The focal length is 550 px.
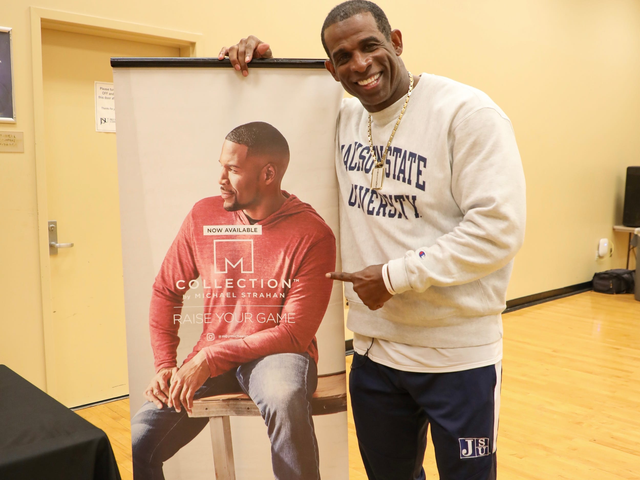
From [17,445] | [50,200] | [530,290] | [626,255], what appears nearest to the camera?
[17,445]

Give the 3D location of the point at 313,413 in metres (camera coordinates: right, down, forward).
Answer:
(-0.02, 0.49, 1.56)

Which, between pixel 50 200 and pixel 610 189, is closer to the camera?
pixel 50 200

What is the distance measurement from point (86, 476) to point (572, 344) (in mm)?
3993

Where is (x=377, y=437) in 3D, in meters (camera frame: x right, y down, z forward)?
(0.15, 0.52, 1.46)

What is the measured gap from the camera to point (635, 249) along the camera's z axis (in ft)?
22.9

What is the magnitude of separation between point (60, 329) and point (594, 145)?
578 cm

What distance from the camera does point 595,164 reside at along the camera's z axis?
6262 mm

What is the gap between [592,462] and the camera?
8.14 feet

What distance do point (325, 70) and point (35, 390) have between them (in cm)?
115

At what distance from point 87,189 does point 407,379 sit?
7.67ft

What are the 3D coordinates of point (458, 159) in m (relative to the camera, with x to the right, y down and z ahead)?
(0.32, -0.18, 1.25)

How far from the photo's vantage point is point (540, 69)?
5.45 metres

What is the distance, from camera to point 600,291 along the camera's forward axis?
622 centimetres

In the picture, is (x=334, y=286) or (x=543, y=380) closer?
(x=334, y=286)

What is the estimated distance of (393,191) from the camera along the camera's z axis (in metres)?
1.35

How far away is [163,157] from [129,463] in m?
1.59

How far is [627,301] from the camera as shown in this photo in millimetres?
5754

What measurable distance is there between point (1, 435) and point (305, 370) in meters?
0.75

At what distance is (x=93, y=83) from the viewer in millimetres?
3018

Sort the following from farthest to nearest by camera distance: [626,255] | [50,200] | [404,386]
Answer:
[626,255]
[50,200]
[404,386]

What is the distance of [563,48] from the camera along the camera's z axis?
569 cm

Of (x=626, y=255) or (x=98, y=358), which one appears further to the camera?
(x=626, y=255)
